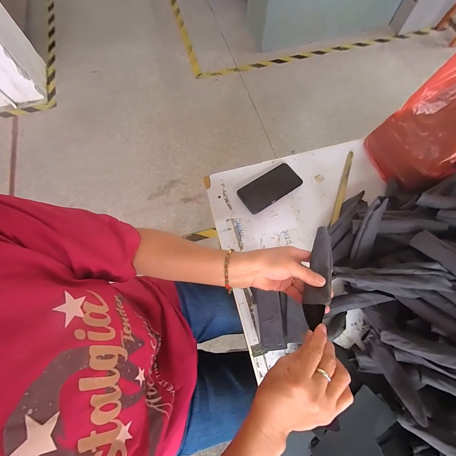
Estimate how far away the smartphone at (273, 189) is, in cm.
57.3
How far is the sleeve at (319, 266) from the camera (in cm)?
36.1
